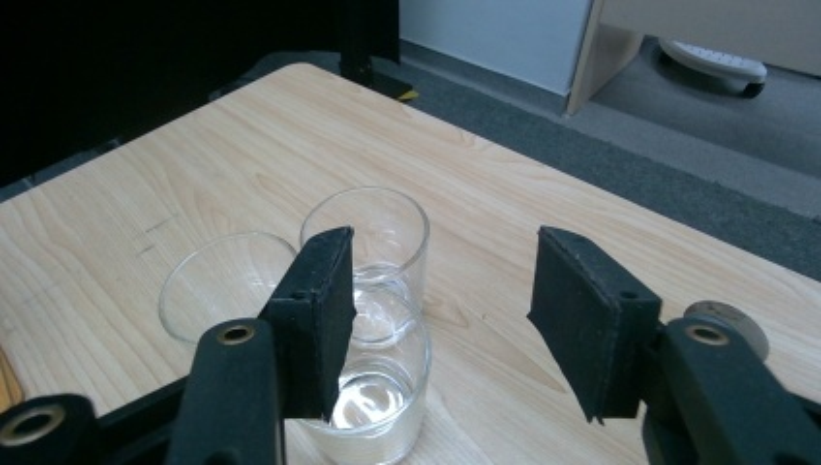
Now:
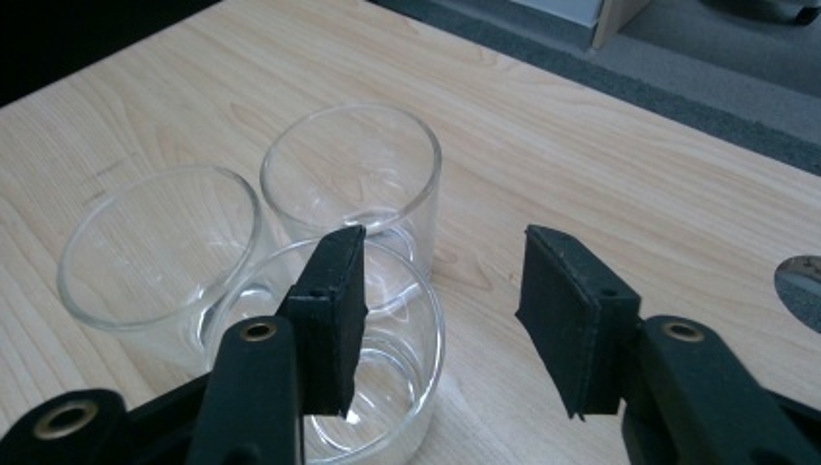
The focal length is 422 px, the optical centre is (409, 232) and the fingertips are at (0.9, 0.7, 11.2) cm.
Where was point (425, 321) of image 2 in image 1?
[418, 341]
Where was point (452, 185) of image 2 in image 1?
[437, 244]
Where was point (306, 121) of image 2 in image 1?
[333, 198]
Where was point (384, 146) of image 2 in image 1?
[386, 212]
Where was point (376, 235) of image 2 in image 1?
[380, 284]
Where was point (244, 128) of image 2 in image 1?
[269, 195]
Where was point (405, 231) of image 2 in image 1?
[402, 281]
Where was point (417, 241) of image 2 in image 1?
[411, 289]
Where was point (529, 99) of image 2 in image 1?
[500, 174]
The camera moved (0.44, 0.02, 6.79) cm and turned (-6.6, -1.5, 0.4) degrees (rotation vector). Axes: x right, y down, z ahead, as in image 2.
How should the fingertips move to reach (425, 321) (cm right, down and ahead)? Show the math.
Match in image 1: (418, 341)
Lens distortion: small
Without the rotation = (418, 341) rotated by (6.6, 1.5, -0.4) degrees = (429, 290)
Parallax in y = 290 - 321 = -31 px
Pixels from centre = 290 - 232 = 58 px
Depth = (focal length * move down - pixels from centre * move ahead) / parallax = (422 * 0.02 - 58 * 6.79) / (-31) = (8.44 - 393.82) / (-31) = -385.38 / (-31) = 12.4 cm
Right of the camera = (x - centre x) * depth / focal length = (425 - 409) * 12.4 / 422 = 0.5 cm
Down from the camera = (y - centre y) * depth / focal length = (321 - 232) * 12.4 / 422 = 2.6 cm
From the fingertips = (right, down, depth) - fingertips = (0.5, 2.6, 12.4) - (0.9, 0.7, 11.2) = (-0.4, 1.9, 1.2) cm
Between the fingers? no
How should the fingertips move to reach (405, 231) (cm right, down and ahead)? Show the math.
Match in image 1: (402, 281)
Lens distortion: small
Without the rotation = (402, 281) rotated by (6.6, 1.5, -0.4) degrees = (413, 232)
Parallax in x = 413 - 405 = 8 px, too small to triangulate
Estimated depth: about 16.0 cm
Right of the camera = (x - centre x) * depth / focal length = (405 - 409) * 16.0 / 422 = -0.2 cm
Down from the camera = (y - centre y) * depth / focal length = (231 - 232) * 16.0 / 422 = 0.0 cm
From the fingertips = (right, down, depth) - fingertips = (-0.2, 0.0, 16.0) - (0.9, 0.7, 11.2) = (-1.1, -0.7, 4.8) cm
Between the fingers? no
